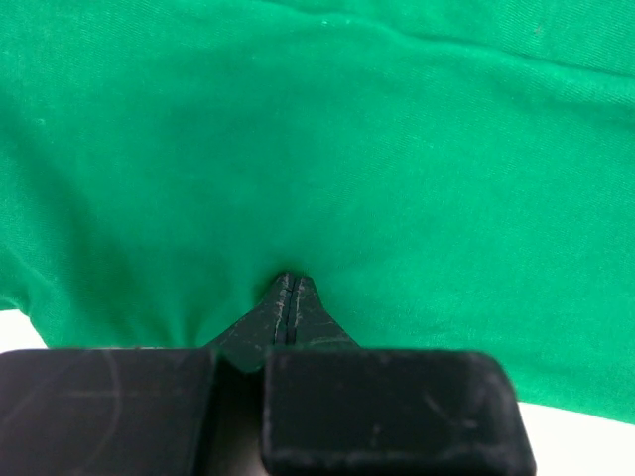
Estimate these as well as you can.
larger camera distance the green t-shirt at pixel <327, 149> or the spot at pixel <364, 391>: the green t-shirt at pixel <327, 149>
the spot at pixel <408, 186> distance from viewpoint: 5.5 inches
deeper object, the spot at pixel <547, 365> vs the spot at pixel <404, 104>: the spot at pixel <547, 365>
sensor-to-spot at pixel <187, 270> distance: 5.8 inches
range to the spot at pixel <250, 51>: 5.1 inches
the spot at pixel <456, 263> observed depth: 5.8 inches
